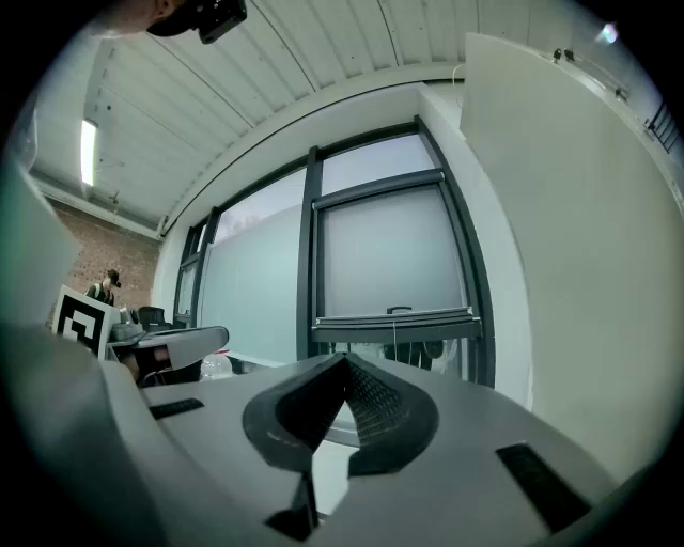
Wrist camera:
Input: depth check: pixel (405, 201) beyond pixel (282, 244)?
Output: no
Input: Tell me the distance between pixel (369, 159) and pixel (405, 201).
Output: 0.571 m
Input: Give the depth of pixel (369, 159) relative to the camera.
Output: 1.165 m
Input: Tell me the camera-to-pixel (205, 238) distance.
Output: 1.683 m
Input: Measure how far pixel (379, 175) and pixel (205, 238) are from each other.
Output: 2.152 m
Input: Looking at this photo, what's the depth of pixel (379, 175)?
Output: 1.084 m
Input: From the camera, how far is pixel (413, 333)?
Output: 0.682 m
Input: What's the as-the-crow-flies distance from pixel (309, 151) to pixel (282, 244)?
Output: 0.921 m
